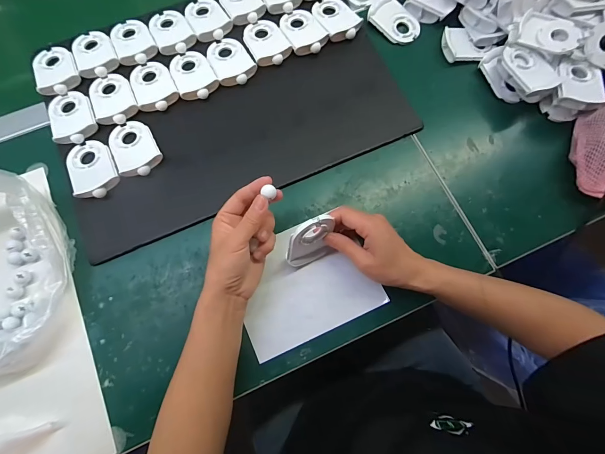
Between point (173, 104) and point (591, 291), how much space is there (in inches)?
46.25

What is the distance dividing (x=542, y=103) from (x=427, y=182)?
21.3 cm

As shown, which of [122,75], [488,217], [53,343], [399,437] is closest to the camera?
[399,437]

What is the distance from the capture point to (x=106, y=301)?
38.5 centimetres

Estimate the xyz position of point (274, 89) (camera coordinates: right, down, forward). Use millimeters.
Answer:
(-42, -207, 468)

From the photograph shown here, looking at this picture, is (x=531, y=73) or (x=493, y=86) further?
(x=493, y=86)

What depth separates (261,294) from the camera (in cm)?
38.5

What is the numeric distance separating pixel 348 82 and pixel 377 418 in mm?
450

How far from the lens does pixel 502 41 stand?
0.475 m

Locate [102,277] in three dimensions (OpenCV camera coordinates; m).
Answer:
(-0.254, 0.064, 0.394)

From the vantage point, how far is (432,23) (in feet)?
1.634

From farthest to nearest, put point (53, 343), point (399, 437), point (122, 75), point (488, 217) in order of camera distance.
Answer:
point (122, 75) > point (488, 217) > point (53, 343) > point (399, 437)

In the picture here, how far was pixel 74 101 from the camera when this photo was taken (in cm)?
44.8

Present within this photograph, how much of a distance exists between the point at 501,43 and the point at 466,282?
39.5cm

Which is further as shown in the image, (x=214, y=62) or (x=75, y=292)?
(x=214, y=62)

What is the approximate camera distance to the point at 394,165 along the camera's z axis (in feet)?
1.437

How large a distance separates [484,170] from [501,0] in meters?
0.242

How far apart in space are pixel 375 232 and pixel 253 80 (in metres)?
0.302

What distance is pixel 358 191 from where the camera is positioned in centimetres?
42.7

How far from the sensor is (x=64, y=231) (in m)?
0.404

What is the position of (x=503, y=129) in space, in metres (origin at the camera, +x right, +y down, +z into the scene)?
(0.297, -0.144, 0.459)

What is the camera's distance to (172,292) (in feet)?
1.272

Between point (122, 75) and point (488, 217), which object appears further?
point (122, 75)
